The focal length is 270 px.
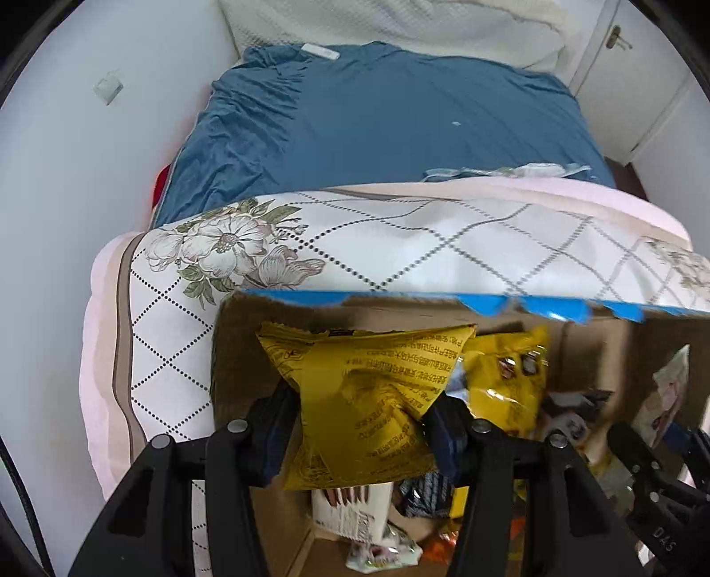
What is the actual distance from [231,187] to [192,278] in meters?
0.54

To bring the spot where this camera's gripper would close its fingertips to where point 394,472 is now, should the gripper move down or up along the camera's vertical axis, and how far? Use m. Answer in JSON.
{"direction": "down", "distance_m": 0.031}

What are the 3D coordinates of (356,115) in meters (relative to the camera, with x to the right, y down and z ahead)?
(-0.003, -0.554, 0.676)

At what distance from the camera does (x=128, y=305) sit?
8.17 inches

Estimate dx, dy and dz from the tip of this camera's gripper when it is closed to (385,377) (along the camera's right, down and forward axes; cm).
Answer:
(1.0, -0.9, -4.2)

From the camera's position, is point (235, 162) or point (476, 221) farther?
point (235, 162)

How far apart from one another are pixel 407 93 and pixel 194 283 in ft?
2.82

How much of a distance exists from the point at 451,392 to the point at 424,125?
77.3 centimetres

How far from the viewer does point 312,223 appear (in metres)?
0.22

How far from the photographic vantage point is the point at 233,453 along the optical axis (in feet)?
0.21

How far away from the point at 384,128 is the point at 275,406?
0.79m

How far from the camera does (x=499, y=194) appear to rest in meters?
0.25

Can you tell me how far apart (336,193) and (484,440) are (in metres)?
0.26

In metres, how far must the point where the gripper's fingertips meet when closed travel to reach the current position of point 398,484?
0.12

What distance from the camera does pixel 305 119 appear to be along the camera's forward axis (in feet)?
2.24

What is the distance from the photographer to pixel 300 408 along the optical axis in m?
0.10

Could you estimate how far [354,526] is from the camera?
0.504 feet

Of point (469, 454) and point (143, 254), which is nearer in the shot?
point (469, 454)

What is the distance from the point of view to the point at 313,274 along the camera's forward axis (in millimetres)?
199

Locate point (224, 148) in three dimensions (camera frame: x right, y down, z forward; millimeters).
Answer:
(-396, -455, 646)

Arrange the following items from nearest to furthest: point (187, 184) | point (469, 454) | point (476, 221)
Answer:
point (469, 454) < point (476, 221) < point (187, 184)

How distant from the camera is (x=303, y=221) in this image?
0.22 metres

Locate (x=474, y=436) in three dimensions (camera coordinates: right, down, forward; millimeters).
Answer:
(36, 41, 71)

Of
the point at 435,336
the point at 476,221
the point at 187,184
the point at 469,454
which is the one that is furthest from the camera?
the point at 187,184

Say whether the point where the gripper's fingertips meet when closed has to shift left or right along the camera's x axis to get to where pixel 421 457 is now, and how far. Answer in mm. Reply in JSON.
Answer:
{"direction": "right", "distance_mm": 24}

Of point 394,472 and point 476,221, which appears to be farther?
point 476,221

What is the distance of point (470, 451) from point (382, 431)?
0.101 ft
